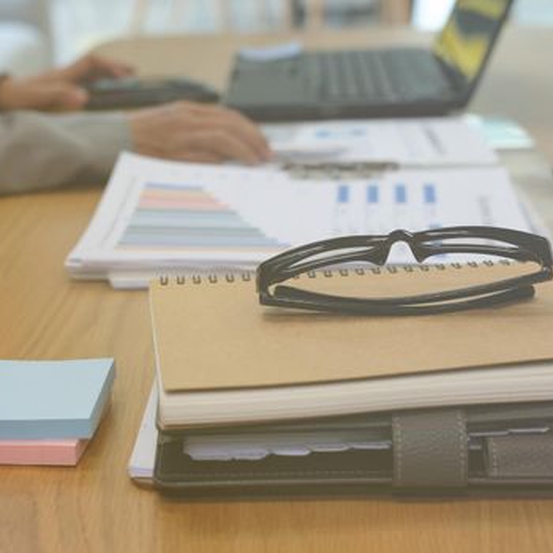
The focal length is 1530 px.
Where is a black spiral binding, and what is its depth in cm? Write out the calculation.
Location: (327, 272)
Opposite edges: (160, 282), (517, 263)
Size in the image = sqrt((517 - 160)^2 + (282 - 263)^2) = 358 px
Actual size ≈ 18.1 cm
Distance = focal length * actual size / size in the image = 1530 * 18.1 / 358 = 77.4 cm
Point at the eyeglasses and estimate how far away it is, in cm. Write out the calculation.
Location: (421, 252)
Opposite edges: (256, 280), (550, 261)
Size in the image = sqrt((550 - 256)^2 + (280 - 261)^2) = 295 px
Actual size ≈ 14.1 cm
Distance = focal length * actual size / size in the image = 1530 * 14.1 / 295 = 73.1 cm
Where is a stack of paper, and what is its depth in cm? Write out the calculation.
Location: (291, 203)
Opposite edges: (70, 253), (500, 168)
Size in the image = sqrt((500 - 70)^2 + (253 - 168)^2) = 438 px
Actual size ≈ 27.8 cm
Distance = focal length * actual size / size in the image = 1530 * 27.8 / 438 = 97.1 cm
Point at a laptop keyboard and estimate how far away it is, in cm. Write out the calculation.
Location: (376, 75)
Opposite edges: (310, 73), (446, 79)
Size in the image = sqrt((446 - 310)^2 + (79 - 73)^2) = 136 px
Actual size ≈ 11.9 cm
Distance = focal length * actual size / size in the image = 1530 * 11.9 / 136 = 133.9 cm
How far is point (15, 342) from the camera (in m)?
0.833
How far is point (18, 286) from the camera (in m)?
0.907
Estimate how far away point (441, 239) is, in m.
0.739
